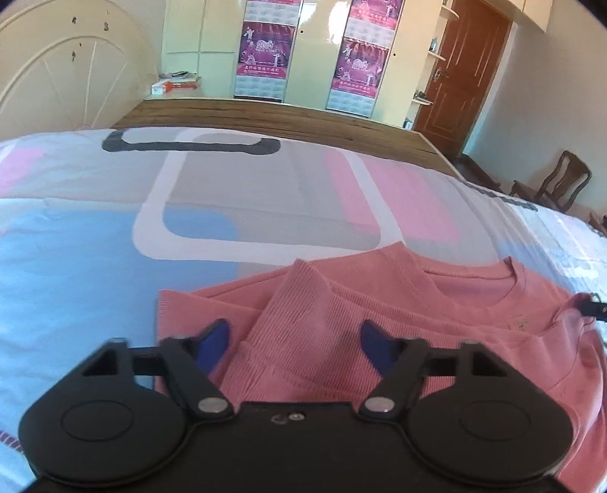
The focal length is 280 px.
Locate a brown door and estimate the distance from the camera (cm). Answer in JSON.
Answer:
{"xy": [463, 72], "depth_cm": 218.6}

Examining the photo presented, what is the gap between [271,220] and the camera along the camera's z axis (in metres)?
0.252

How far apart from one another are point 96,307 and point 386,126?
1950 millimetres

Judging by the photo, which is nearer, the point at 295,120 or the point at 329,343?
the point at 329,343

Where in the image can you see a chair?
(558, 182)

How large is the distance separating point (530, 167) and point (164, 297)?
316.9 centimetres

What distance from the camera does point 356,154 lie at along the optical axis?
386 mm

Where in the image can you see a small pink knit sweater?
(398, 303)

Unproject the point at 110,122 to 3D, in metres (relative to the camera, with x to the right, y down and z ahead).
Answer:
(-0.978, -0.706, 1.113)

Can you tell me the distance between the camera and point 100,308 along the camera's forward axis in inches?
6.27

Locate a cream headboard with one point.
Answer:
(65, 72)

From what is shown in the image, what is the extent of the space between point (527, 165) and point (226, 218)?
3.111 m

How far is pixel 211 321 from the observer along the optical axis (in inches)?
6.26

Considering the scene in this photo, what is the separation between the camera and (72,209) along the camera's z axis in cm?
21.1

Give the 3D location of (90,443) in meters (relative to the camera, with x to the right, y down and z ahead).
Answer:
(-0.044, 0.040, 0.037)

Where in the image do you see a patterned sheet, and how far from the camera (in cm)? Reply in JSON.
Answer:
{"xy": [228, 197], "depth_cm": 26.3}

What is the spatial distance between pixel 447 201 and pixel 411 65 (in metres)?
2.262

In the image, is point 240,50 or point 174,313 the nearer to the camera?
point 174,313

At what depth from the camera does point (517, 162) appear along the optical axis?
7.109 feet

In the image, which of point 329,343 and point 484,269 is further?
point 484,269

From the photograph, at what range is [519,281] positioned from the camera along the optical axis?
251mm

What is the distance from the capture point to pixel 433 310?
20.6 cm
